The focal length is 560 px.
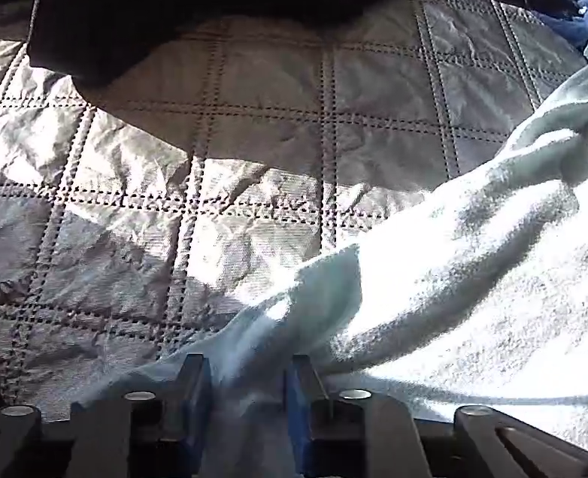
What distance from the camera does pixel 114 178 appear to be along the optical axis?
20.8cm

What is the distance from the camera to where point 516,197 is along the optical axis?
0.209 metres

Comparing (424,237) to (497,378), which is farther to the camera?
(424,237)

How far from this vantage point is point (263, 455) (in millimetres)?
157

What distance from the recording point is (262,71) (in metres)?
0.246

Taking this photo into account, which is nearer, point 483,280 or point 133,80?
point 483,280

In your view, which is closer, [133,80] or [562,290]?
[562,290]

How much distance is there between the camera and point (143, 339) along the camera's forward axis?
17.5 centimetres

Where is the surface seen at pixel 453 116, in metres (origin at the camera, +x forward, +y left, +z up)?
(0.238, -0.071, 0.054)

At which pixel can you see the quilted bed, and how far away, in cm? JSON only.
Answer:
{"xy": [176, 158], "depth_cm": 21.5}

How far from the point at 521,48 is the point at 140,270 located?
225mm

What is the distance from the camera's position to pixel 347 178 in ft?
0.705

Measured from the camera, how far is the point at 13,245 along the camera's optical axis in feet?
0.620

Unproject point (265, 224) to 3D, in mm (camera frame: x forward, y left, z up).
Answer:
(201, 10, 5)

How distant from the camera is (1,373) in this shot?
0.164 meters

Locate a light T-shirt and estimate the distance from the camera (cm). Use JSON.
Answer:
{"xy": [514, 264], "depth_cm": 19.5}

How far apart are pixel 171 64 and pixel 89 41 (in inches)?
1.67

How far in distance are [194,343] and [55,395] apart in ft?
0.159

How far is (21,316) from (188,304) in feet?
0.193
